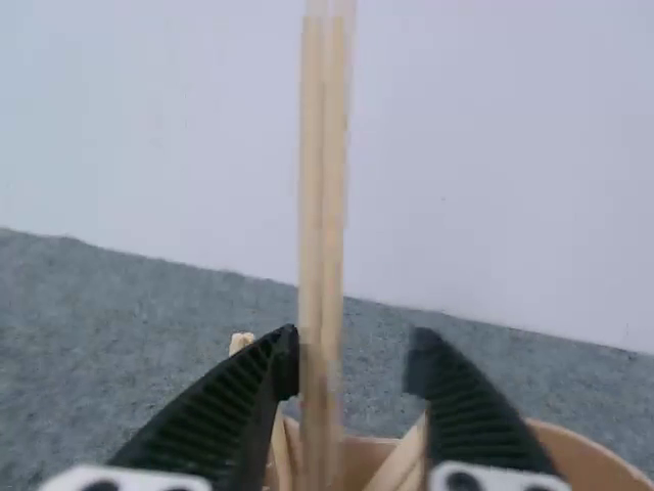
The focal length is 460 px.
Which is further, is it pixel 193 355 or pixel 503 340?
pixel 503 340

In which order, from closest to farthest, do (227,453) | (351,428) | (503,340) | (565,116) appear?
(227,453)
(351,428)
(565,116)
(503,340)

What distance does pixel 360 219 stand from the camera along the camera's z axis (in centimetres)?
47.6

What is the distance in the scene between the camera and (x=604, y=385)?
44.0 centimetres

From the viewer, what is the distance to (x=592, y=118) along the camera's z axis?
1.330 ft

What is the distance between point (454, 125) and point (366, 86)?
0.287 feet

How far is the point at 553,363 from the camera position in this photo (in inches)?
17.90

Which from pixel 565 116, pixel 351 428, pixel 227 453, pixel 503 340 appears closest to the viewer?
pixel 227 453

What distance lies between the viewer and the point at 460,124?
1.379ft

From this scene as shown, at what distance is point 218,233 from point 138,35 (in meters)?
0.202

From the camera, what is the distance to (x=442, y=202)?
458 mm

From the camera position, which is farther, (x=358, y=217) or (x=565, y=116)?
(x=358, y=217)

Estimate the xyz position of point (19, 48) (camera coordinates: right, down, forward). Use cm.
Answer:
(-30.1, -18.7, 43.4)

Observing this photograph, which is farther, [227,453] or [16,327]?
[16,327]

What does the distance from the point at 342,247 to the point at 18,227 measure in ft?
1.166

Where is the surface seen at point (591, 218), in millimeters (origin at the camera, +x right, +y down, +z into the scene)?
(247, -27, 451)

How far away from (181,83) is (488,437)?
0.432 m

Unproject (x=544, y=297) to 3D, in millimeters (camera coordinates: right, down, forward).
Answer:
(224, 55, 501)

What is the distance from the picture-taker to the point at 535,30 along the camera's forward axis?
1.243ft

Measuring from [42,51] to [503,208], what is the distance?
46.5cm

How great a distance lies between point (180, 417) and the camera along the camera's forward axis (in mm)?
87

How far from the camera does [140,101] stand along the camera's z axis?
446 millimetres

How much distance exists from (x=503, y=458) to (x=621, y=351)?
0.495 metres
